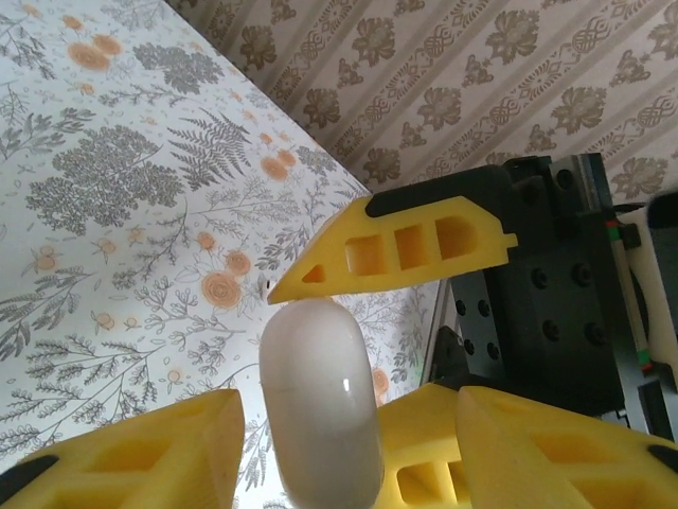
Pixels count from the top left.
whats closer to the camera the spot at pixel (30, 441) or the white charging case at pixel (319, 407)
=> The white charging case at pixel (319, 407)
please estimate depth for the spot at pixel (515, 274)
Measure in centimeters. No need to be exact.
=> Around 14 centimeters
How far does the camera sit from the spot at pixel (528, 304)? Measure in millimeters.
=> Around 133 millimeters
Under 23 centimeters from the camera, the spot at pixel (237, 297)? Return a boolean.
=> False
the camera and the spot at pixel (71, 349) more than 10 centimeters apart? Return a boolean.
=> True
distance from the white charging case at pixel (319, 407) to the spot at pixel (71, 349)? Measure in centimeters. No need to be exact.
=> Around 28 centimeters
